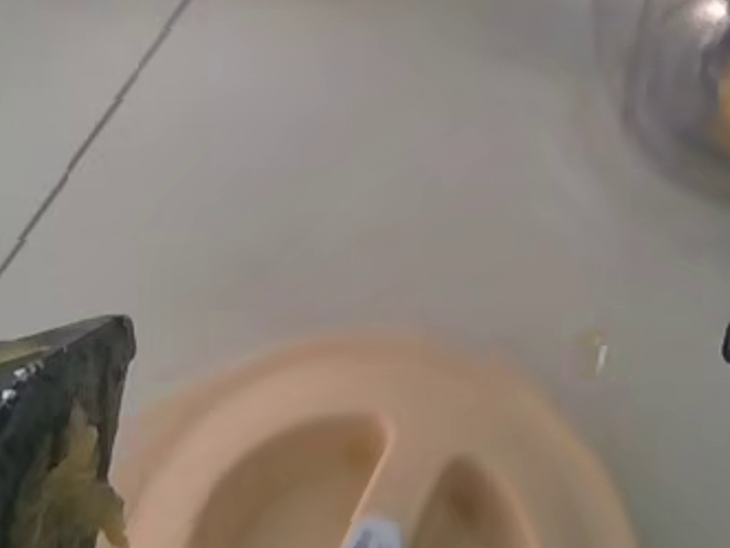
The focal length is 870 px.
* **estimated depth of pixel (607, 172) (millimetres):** 280
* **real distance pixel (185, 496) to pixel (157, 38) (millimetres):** 182
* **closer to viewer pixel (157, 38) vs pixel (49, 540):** pixel (49, 540)
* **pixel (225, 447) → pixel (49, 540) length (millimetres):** 140
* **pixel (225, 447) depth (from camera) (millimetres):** 211
